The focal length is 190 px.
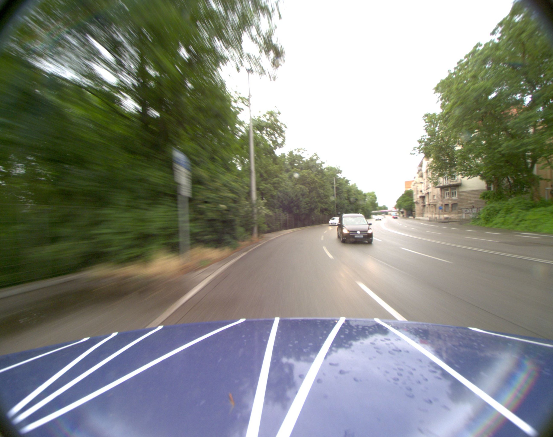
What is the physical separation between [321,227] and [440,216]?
119ft

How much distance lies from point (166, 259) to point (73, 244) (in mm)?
3375

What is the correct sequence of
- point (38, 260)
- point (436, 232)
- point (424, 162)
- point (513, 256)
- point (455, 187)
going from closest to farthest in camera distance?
point (38, 260), point (513, 256), point (436, 232), point (455, 187), point (424, 162)

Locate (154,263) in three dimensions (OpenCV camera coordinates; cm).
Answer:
(-364, 127, 572)

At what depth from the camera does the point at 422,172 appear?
6349 centimetres

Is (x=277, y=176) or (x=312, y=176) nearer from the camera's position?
(x=277, y=176)

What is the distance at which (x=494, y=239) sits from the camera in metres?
12.8

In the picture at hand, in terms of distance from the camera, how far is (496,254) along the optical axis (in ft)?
27.4

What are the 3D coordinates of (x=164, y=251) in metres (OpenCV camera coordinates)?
(-3.67, 1.00, 6.32)

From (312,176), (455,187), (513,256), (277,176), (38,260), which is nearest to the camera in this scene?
(38,260)

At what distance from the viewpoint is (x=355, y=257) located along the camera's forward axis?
27.0 ft

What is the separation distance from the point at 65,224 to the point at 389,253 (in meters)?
13.4

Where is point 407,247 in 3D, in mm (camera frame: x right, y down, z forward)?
(6974, 1452, 10458)

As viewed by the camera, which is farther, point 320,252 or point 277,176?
point 277,176

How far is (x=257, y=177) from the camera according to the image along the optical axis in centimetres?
2715

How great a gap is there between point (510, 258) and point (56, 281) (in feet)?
52.1

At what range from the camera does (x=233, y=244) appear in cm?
910

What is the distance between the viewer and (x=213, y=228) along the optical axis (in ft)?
24.3

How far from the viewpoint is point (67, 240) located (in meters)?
6.15

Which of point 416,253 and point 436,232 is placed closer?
point 416,253

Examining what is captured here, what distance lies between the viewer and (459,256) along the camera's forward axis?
8.04 m

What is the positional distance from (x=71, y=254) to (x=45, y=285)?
1.76 meters

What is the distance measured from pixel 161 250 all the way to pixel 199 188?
2608mm
